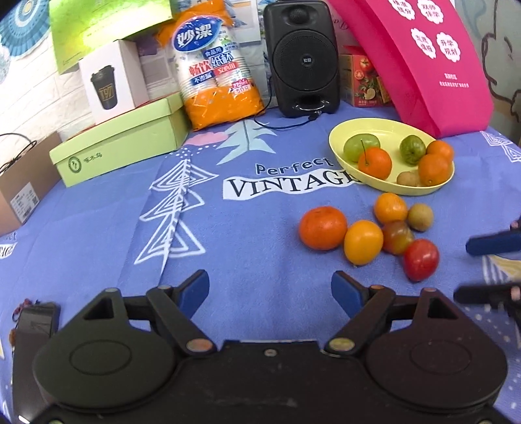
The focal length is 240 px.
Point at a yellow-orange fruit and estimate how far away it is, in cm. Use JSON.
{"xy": [363, 241], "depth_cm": 17.5}
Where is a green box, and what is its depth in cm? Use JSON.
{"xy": [120, 143], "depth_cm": 35.6}
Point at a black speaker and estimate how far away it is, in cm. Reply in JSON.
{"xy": [302, 58], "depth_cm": 35.7}
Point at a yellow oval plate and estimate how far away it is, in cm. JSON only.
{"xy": [387, 128], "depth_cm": 34.9}
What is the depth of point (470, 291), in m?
0.113
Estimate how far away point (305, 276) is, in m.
0.185
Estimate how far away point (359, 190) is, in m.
0.257
